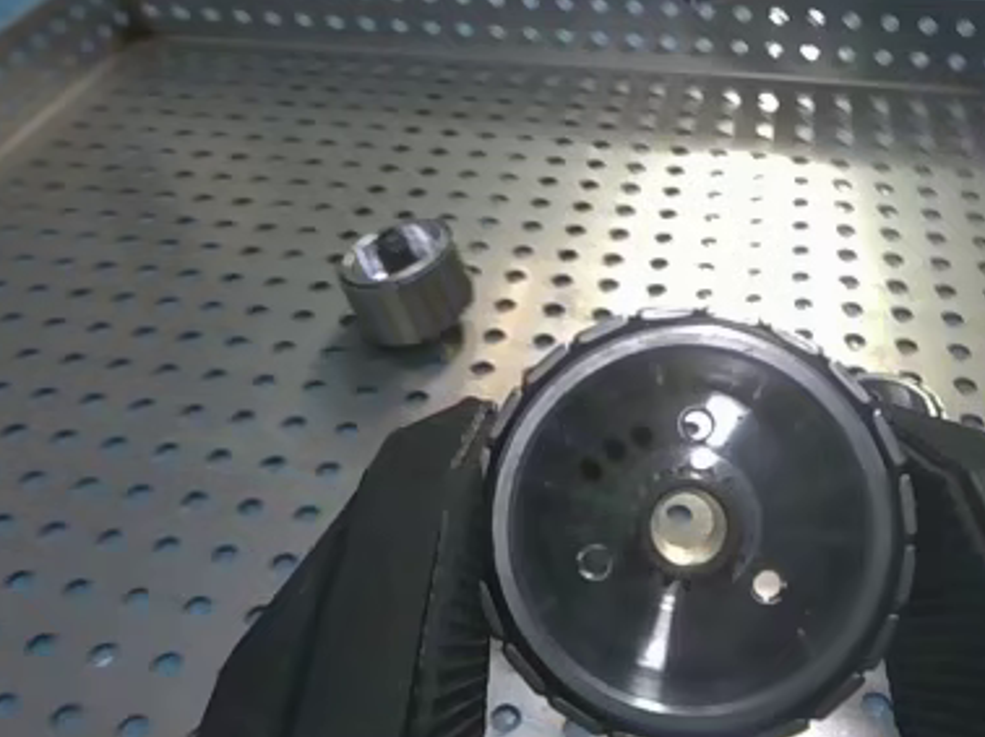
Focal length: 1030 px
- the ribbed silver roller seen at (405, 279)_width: 3 centimeters
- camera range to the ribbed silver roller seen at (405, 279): 27 centimeters
